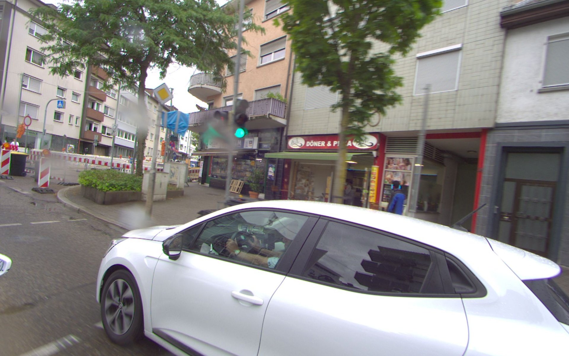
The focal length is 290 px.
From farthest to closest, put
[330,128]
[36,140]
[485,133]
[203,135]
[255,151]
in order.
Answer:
[36,140]
[203,135]
[255,151]
[330,128]
[485,133]

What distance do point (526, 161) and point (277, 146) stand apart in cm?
1103

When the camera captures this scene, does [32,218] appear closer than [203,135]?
Yes

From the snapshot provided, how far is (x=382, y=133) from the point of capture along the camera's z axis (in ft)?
39.5

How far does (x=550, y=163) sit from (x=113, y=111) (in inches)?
2072

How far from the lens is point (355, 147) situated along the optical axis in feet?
41.7

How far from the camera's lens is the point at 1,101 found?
30.4 metres

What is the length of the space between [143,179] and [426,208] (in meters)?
11.5

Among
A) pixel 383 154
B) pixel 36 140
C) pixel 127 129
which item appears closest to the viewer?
pixel 383 154

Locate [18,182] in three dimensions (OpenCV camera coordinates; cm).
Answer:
(-1109, -13, 1214)

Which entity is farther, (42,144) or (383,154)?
(42,144)

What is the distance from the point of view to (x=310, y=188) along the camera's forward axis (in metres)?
14.9

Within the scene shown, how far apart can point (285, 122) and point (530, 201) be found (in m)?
10.8

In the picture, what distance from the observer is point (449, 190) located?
13859mm

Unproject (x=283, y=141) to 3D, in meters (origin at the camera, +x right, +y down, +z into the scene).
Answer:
(-0.12, -2.38, 16.22)

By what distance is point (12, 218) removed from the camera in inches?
251

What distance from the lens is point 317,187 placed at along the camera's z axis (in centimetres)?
1353

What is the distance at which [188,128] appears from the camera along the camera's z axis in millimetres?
8240

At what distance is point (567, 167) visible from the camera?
7.89 m

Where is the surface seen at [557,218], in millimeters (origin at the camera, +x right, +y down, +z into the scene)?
(7460, 869, 8031)

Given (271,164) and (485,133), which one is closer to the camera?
(485,133)

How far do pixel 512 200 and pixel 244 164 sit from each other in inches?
547

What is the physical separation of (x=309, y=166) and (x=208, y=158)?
401 inches
